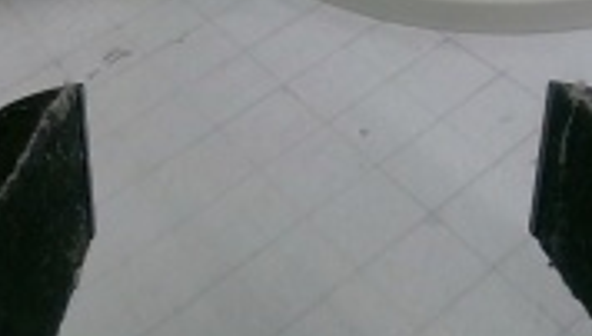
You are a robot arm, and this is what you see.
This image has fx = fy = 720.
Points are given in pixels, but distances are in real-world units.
Prompt: The spot at pixel [214, 331] and the spot at pixel [553, 24]: distance? No need to be exact.
Response: ~13 cm

Prompt: The spot at pixel [71, 101] and the spot at pixel [261, 251]: distance? No need to be exact.
Response: ~8 cm

Prompt: The spot at pixel [1, 317] and the spot at pixel [550, 254]: distance? No need to be exact.
Response: ~8 cm

Prompt: How far is the spot at pixel [1, 317] from where the picture was taken? No need to be exact.
Response: ~7 cm

